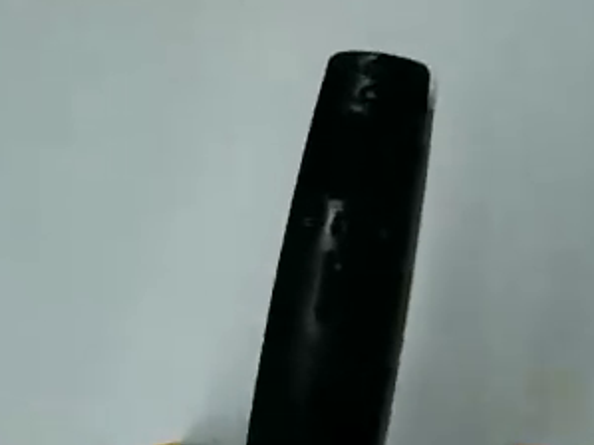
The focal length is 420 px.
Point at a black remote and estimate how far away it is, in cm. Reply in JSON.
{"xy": [342, 289], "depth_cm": 12.7}
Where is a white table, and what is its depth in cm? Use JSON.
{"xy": [56, 171], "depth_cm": 15.1}
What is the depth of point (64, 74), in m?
0.16
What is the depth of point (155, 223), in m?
0.14
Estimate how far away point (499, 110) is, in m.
0.16
